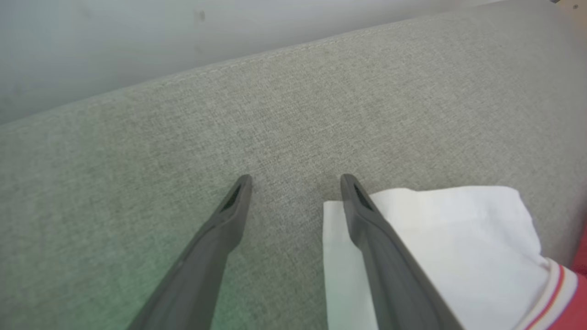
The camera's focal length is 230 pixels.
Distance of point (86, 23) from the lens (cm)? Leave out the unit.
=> 16.1
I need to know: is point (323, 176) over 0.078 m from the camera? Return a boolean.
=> True
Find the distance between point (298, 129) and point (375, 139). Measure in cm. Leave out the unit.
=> 4.8
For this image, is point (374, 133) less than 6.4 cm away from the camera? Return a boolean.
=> False
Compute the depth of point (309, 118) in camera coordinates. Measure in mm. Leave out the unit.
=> 131
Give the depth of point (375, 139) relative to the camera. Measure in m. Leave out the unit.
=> 0.136
